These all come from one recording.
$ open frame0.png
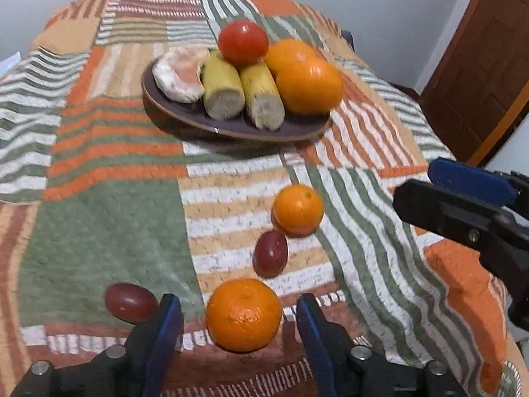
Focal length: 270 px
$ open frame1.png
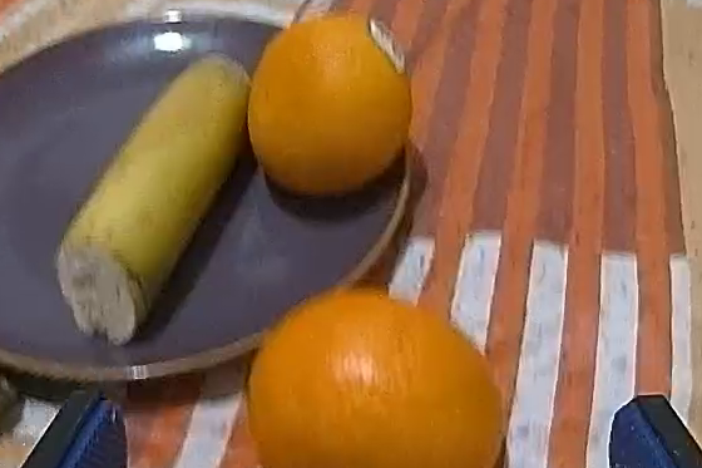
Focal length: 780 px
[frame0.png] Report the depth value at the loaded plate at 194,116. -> 8.2in
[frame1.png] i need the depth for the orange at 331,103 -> 9.9in
